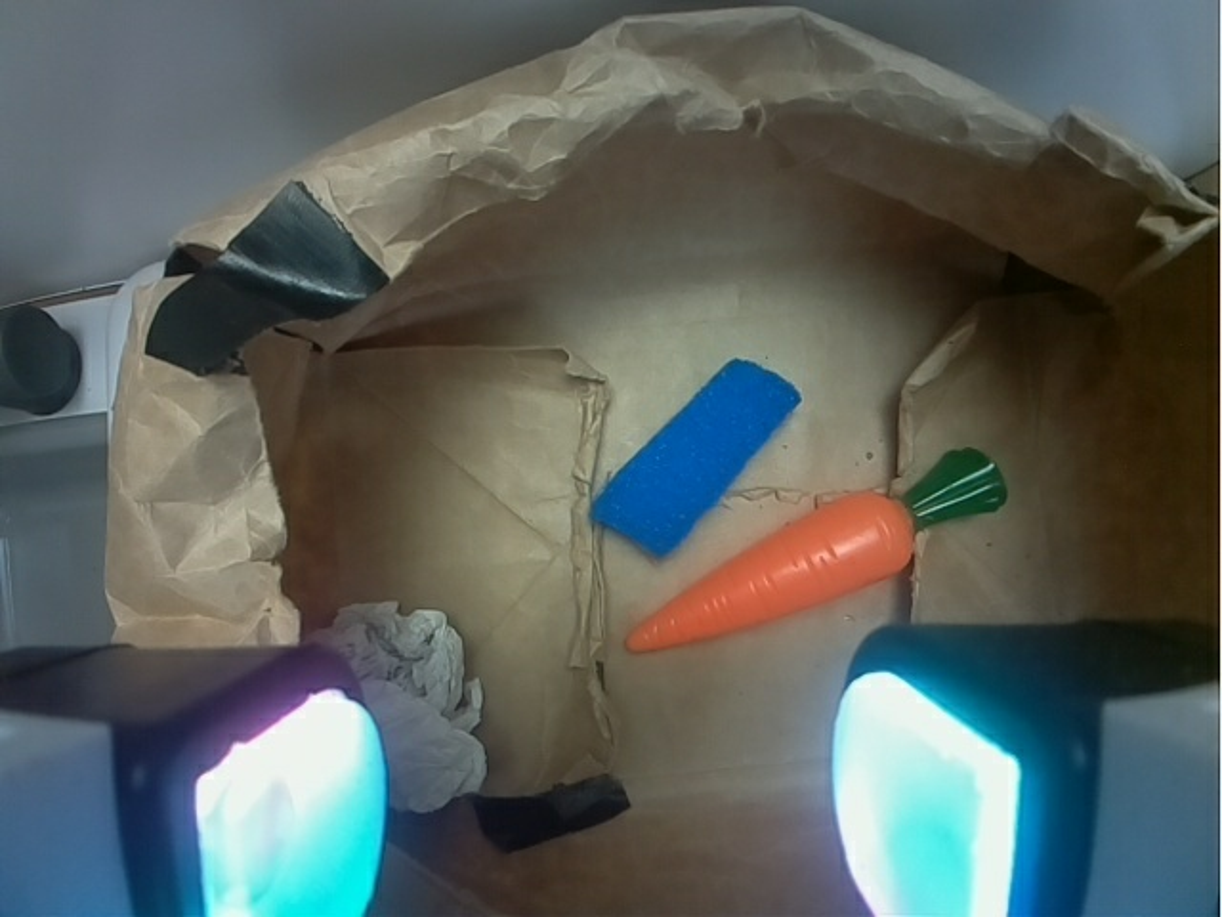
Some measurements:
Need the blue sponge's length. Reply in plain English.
It's 70 mm long.
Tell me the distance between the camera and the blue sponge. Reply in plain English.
Depth: 193 mm.
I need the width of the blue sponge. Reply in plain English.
Around 28 mm across.
